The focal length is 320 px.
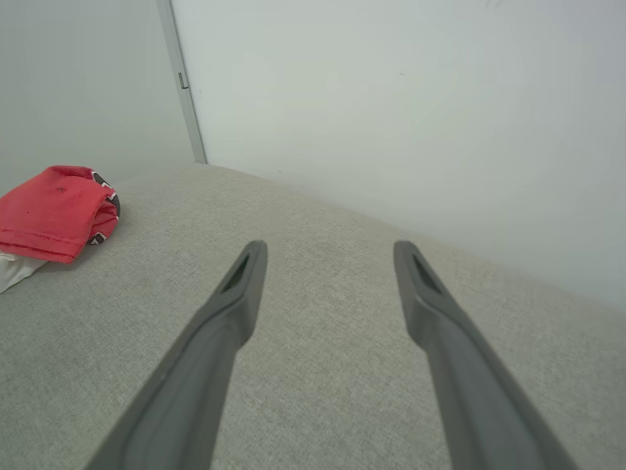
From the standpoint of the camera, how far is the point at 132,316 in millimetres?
274

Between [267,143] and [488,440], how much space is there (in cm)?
70.9

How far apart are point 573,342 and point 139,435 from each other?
31.8 cm

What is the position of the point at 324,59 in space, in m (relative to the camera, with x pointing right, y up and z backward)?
(0.019, 0.294, -0.525)

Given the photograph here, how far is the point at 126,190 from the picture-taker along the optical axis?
492 mm

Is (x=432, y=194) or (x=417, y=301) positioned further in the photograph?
(x=432, y=194)

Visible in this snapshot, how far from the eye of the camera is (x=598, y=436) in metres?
0.186

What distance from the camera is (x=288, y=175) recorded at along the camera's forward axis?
2.329 ft

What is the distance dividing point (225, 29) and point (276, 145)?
0.244m

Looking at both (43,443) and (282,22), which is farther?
(282,22)

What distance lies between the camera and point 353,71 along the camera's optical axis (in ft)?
1.653

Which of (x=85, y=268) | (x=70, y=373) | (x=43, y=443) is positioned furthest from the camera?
(x=85, y=268)

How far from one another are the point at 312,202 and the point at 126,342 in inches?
11.62

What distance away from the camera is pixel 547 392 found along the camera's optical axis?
0.212 meters

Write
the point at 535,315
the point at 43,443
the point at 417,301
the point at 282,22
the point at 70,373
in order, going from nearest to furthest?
1. the point at 417,301
2. the point at 43,443
3. the point at 70,373
4. the point at 535,315
5. the point at 282,22

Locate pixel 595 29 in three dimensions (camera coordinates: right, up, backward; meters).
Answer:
(0.302, 0.220, -0.310)

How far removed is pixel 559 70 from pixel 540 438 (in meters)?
0.445

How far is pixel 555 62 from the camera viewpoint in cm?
34.4

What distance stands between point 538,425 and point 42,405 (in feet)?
0.957

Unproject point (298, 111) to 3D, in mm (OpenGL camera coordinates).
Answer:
(-29, 237, -610)

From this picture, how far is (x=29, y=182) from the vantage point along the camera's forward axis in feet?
1.153

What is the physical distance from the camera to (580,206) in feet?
1.276

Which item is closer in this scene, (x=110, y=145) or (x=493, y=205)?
(x=493, y=205)
